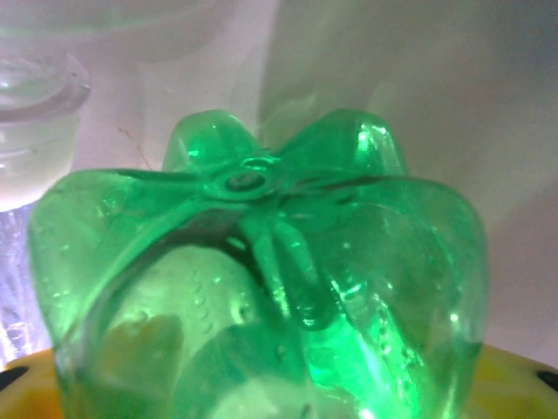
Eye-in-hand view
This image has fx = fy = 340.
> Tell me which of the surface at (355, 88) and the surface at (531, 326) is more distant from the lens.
The more distant is the surface at (531, 326).
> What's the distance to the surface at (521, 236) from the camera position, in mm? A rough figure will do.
Estimated at 75mm.
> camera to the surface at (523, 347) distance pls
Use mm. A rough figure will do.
93mm.
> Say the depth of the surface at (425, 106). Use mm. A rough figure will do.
63mm, roughly.
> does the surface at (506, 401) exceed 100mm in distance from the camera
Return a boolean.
false
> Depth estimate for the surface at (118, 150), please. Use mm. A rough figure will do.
83mm from the camera.
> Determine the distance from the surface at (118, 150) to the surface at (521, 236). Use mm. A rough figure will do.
About 95mm.
